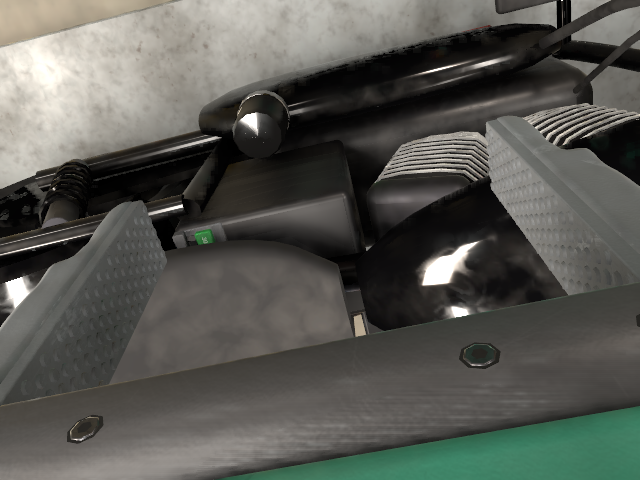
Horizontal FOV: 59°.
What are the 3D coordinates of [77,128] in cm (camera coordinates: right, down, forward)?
(-56.2, -25.8, 131.7)

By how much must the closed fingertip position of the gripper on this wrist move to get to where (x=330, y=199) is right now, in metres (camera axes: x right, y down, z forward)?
(0.014, -0.036, 0.519)

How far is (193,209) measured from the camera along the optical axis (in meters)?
0.73

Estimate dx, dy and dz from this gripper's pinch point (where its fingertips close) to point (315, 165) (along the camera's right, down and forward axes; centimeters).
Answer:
(-0.6, -9.1, 62.2)

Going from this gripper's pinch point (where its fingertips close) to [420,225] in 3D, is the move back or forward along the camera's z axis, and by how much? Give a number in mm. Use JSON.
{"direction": "forward", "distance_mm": 427}

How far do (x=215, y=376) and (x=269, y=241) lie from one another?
592 millimetres

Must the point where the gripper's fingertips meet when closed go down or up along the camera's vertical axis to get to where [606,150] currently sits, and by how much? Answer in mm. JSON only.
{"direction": "up", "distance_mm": 67}

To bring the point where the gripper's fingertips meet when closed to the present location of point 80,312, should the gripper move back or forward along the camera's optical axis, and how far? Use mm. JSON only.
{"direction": "back", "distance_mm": 52}

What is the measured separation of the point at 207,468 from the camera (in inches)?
2.45

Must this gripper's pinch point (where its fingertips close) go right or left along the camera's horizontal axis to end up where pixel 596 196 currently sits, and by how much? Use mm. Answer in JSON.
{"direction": "right", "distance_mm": 57}

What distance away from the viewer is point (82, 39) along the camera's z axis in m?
1.23

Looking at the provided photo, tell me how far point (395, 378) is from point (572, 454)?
21mm

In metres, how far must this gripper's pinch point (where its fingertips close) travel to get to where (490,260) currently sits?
0.41

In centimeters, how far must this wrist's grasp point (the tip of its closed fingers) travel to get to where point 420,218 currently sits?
45.0

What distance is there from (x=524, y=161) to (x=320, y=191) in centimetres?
57.9

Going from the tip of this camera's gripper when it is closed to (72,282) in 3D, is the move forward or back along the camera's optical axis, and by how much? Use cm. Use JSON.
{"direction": "back", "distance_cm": 4.5}

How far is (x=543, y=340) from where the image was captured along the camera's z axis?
0.222ft

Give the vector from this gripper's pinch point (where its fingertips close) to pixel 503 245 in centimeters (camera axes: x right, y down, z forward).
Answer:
(17.9, 2.0, 36.8)

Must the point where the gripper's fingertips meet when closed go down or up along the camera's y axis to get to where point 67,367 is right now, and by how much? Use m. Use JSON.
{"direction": "down", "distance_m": 0.042}

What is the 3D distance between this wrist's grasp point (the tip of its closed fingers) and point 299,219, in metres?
0.53
